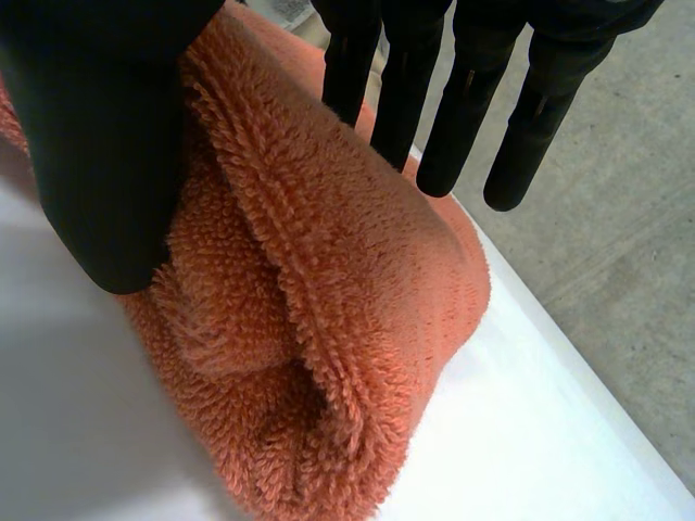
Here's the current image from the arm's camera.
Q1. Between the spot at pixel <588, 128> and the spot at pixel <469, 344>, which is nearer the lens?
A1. That would be the spot at pixel <469, 344>.

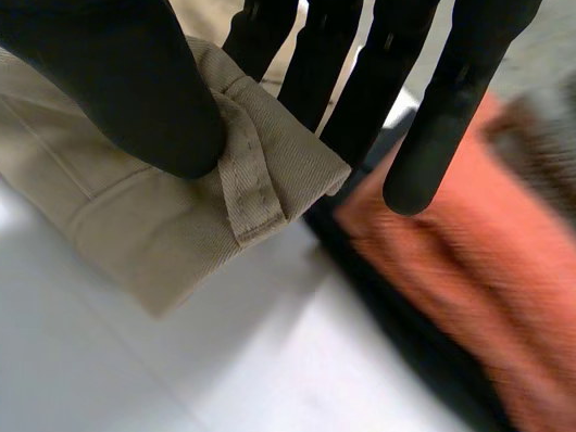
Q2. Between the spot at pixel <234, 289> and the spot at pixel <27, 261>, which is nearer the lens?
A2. That would be the spot at pixel <27, 261>.

